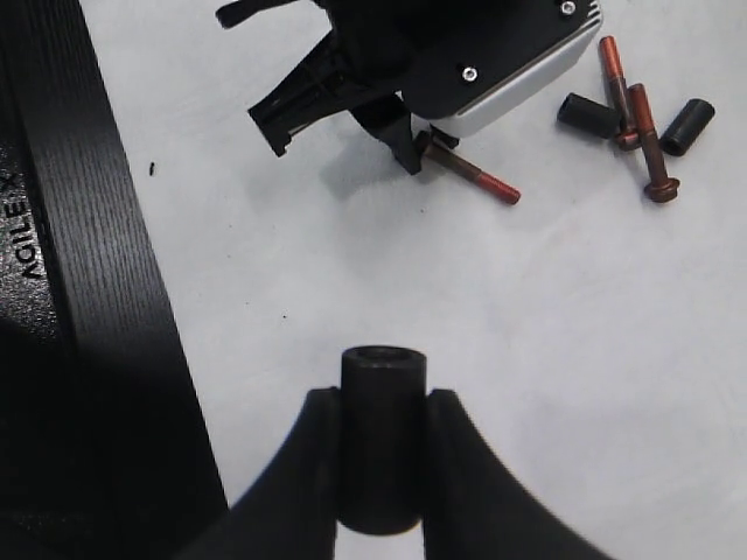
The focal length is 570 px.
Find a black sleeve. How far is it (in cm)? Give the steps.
Location: (384, 438)
Edges: (380, 535), (384, 347)
Size in pixels = sqrt((384 - 380)^2 + (535 - 347)^2) = 188 px
Actual size ≈ 3.4 cm
Distance from the camera = focal length * actual size / size in pixels = 570 * 3.4 / 188 = 10.3 cm
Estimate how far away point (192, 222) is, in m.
0.351
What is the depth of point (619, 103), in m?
0.362
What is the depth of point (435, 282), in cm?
35.6
